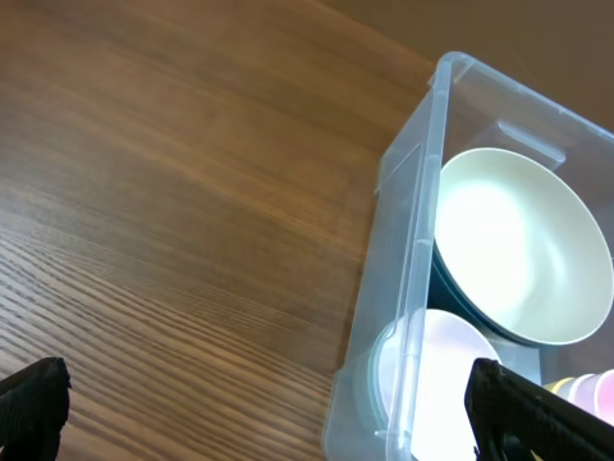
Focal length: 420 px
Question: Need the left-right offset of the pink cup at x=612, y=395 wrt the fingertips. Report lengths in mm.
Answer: Best guess: 234 mm right.

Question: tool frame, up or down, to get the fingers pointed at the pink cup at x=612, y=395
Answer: Move down.

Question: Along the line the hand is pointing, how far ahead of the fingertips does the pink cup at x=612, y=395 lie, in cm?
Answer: 13.4 cm along the approach axis.

